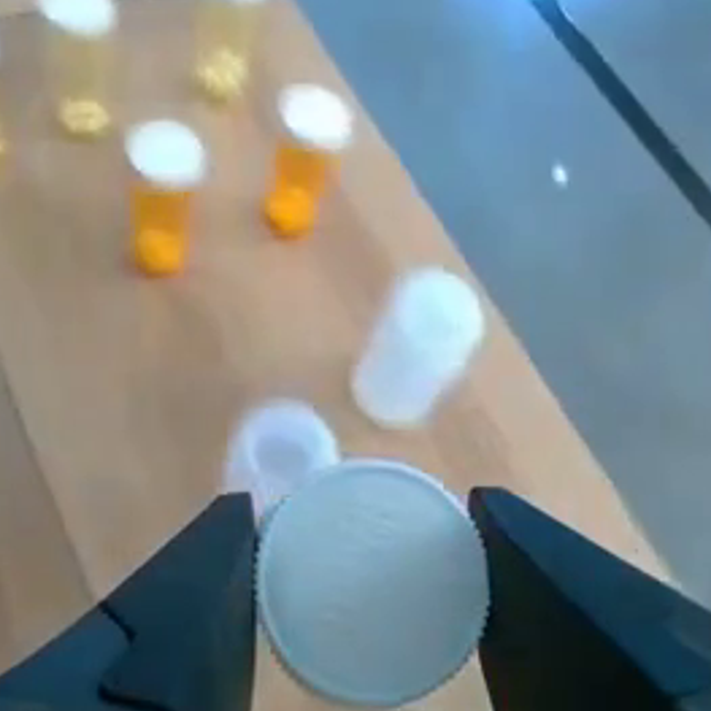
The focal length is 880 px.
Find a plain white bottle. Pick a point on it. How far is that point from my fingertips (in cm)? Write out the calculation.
Where the fingertips would meet: at (373, 526), depth ≈ 10.9 cm
Plain white bottle: at (428, 331), depth ≈ 29.0 cm
Ahead = object depth − fingertip depth = 29.0 − 10.9 = 18.1 cm
Right of the fingertips ≈ 3.6 cm
Down from the fingertips ≈ -3.4 cm
Total distance = √(ahead² + right² + down²) = √(18.1² + 3.6² + (-3.4)²) = 18.8 cm
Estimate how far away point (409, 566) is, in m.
0.098
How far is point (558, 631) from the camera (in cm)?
7.6
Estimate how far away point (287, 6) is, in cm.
44.7
